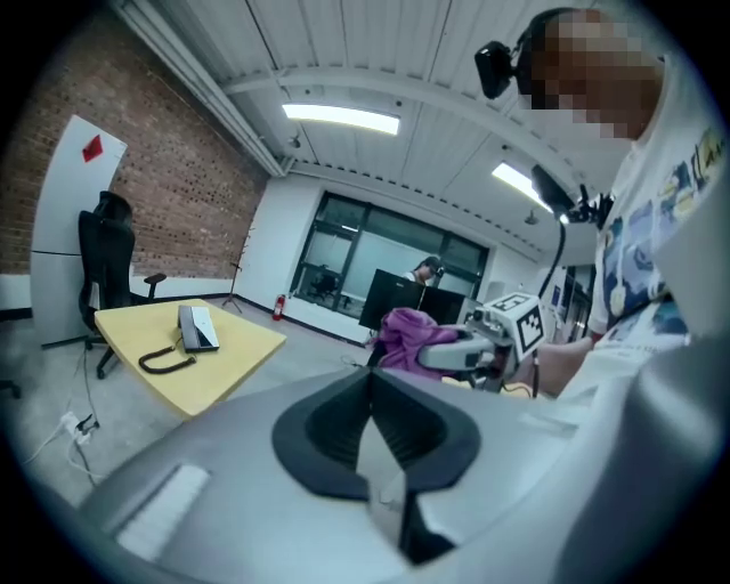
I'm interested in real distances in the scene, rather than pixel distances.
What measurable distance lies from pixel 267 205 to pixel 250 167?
2.535 ft

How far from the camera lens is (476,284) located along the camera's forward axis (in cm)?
310.7

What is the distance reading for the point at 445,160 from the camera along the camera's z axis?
1756mm

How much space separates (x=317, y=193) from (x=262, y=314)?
7.695 feet

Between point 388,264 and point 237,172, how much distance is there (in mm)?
2983

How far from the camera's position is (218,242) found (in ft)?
7.221

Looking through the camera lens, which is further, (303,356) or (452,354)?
(303,356)

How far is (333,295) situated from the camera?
10.219ft

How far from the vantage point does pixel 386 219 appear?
10.395ft

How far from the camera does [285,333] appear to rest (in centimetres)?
234.5

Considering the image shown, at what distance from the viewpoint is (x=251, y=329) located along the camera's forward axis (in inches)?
28.67

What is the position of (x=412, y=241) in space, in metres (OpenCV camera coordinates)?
(0.881, -0.855, 3.174)

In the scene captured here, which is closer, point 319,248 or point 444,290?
point 444,290

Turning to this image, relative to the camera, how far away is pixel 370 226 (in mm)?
3170

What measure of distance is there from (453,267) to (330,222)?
2.516 metres

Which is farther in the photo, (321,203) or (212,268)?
(321,203)

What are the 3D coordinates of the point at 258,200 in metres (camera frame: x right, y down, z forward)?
(-2.019, -1.612, 2.739)

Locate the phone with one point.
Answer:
[197, 326]
